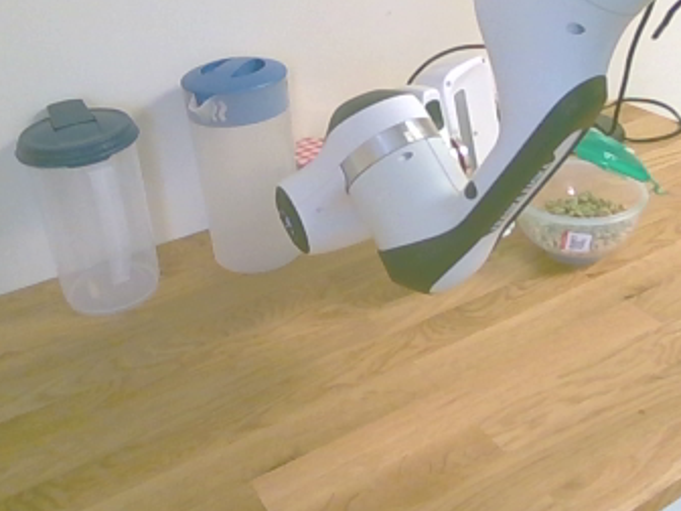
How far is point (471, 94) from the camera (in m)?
0.826
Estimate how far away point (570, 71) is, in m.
0.522
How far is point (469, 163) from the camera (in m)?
0.838
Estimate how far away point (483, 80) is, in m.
0.833
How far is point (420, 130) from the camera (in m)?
0.672
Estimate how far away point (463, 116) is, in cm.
82.4
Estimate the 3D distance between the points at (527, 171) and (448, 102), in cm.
25.4
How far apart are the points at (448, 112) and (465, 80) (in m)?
0.043
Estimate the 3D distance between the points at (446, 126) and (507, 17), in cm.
28.8
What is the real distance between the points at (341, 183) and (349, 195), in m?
0.024
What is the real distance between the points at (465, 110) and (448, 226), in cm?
22.5
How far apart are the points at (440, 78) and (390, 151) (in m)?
0.167
